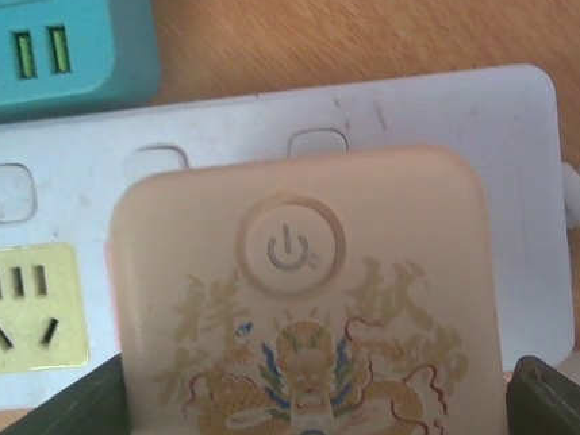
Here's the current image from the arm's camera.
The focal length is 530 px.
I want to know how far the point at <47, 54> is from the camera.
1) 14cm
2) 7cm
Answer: 1
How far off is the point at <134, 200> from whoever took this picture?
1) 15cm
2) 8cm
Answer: 2
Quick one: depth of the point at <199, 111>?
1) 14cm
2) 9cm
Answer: 1
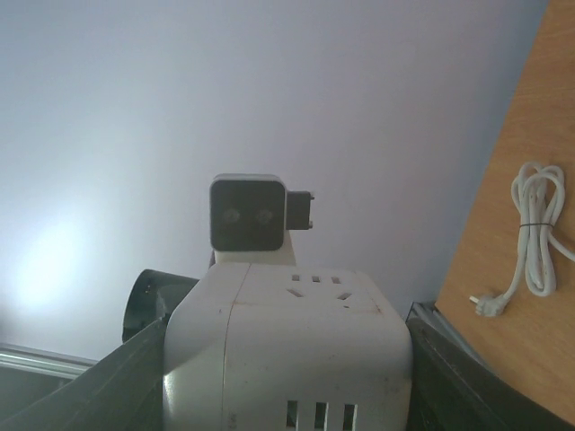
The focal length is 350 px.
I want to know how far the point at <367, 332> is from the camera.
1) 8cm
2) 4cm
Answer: 1
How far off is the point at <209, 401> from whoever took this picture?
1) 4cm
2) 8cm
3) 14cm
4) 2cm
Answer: 2
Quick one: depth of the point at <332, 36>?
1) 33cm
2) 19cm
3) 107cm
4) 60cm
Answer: 4
